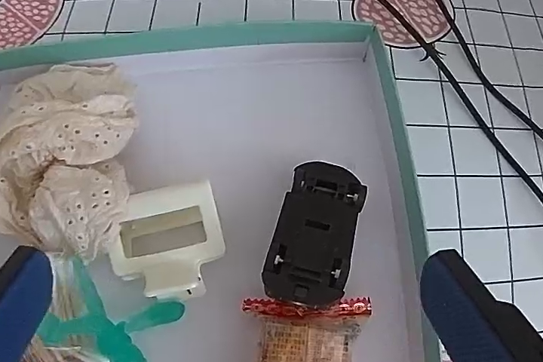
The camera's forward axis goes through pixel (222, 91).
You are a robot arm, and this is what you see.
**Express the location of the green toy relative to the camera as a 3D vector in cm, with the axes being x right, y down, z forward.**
(-5.1, 9.3, 18.0)

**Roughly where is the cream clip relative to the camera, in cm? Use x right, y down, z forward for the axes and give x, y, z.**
(-2.5, 5.4, 19.3)

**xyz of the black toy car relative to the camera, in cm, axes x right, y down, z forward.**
(3.6, 4.8, 19.0)

